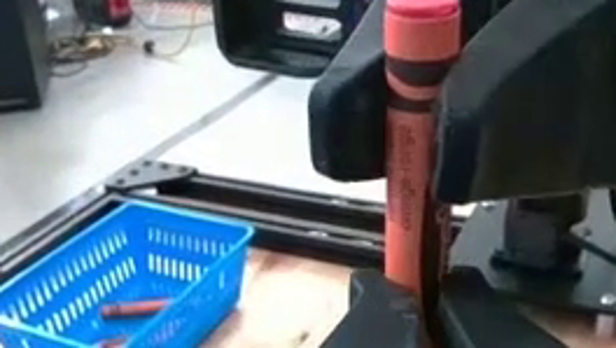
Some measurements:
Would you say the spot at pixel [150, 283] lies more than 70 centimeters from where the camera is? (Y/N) N
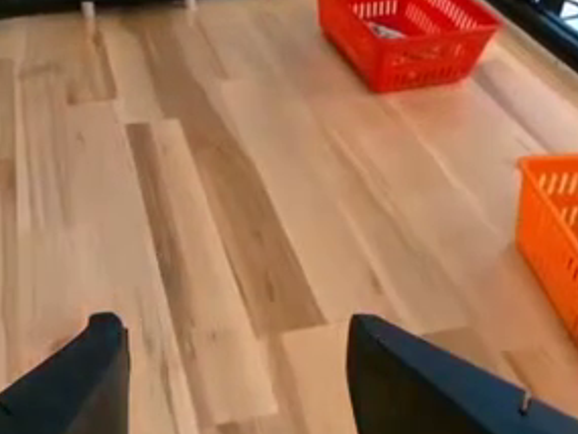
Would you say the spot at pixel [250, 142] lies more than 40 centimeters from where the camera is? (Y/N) Y
